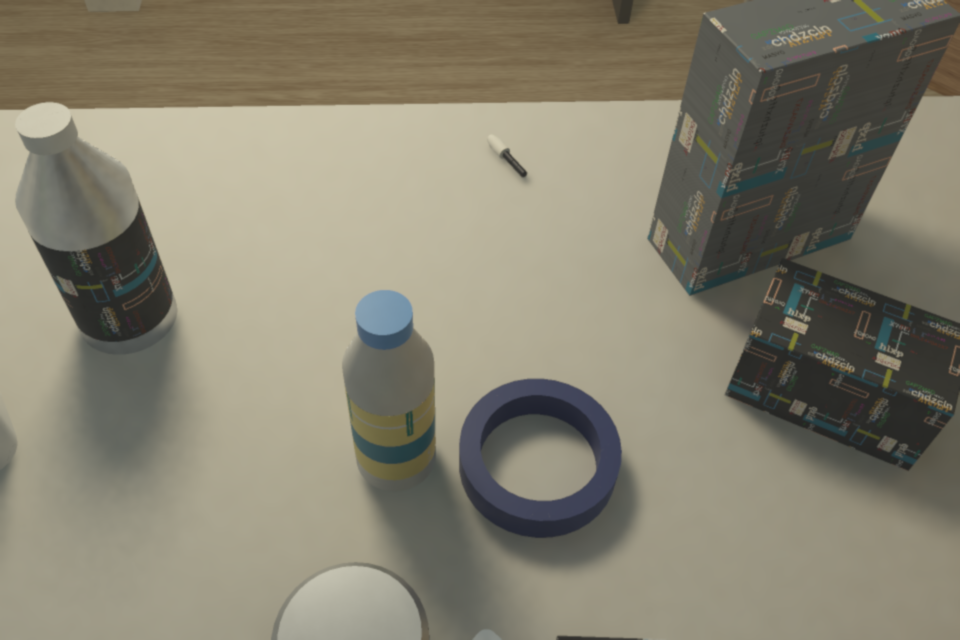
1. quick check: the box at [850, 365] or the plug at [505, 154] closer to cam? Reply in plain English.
The box is closer to the camera.
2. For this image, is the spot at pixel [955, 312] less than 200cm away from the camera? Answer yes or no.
yes
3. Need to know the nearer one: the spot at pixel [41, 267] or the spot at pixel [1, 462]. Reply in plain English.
the spot at pixel [1, 462]
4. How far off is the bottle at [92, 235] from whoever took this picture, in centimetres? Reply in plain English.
About 56.3cm from the camera.
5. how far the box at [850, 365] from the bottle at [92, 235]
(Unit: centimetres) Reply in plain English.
Just about 46.7cm.
